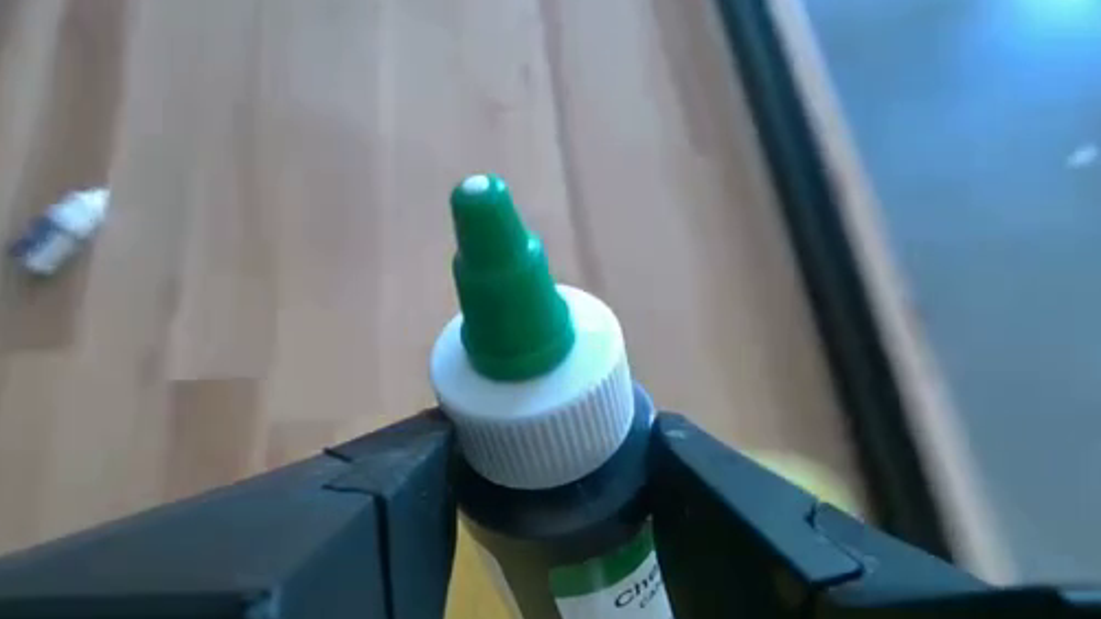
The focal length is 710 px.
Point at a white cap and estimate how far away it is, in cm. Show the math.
Location: (545, 426)
Edges: (450, 418), (628, 365)
Apparent size = √((628 − 450)² + (418 − 365)²) = 186 px
Physical size ≈ 2.4 cm
Depth = focal length × physical size / apparent size = 710 × 2.4 / 186 = 9.2 cm
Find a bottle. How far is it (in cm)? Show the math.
Location: (71, 220)
Edges: (24, 267), (101, 190)
Apparent size = √((101 − 24)² + (267 − 190)²) = 109 px
Physical size ≈ 4.8 cm
Depth = focal length × physical size / apparent size = 710 × 4.8 / 109 = 31.3 cm
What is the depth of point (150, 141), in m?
0.357
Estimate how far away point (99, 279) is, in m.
0.323
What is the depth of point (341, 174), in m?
0.345
